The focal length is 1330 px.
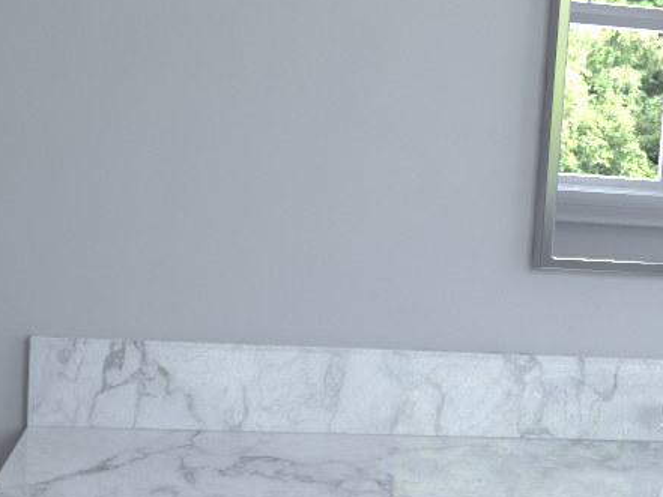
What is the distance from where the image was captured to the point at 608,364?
170cm

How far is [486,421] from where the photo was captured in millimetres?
1694

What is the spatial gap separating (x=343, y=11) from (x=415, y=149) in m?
0.19

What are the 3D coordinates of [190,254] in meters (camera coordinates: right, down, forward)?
(-0.17, 0.01, 1.66)

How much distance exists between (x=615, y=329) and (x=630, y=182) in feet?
0.64

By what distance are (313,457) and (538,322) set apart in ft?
1.18

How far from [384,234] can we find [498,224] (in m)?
0.15

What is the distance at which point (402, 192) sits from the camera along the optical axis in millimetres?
1678

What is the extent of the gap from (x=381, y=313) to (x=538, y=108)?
33 centimetres

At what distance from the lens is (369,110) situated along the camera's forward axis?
5.46 feet

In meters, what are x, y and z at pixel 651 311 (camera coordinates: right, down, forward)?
(0.42, 0.08, 1.72)

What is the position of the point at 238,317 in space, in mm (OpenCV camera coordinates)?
(-114, 86, 1675)

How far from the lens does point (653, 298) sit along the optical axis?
172 cm

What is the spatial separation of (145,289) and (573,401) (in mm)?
560

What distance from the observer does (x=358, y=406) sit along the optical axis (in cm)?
168

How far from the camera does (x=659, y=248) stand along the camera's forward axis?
1686mm

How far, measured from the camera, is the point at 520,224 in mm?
1694

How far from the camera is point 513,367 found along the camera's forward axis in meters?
1.69
